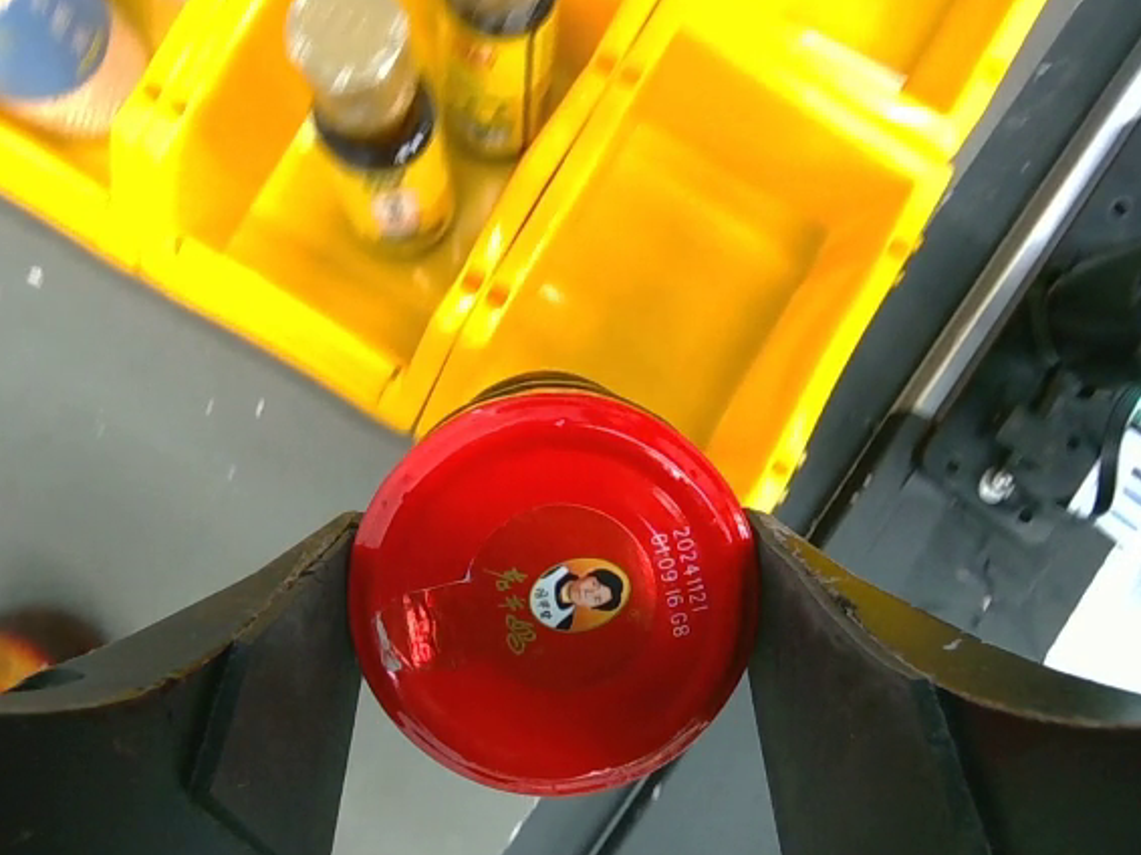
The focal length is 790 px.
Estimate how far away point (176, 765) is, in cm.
7.2
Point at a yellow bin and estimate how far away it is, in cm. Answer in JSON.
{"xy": [571, 170], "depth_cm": 26.3}
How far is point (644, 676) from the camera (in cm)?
12.1
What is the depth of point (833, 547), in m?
0.35
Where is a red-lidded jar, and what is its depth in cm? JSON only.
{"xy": [555, 581], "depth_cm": 11.9}
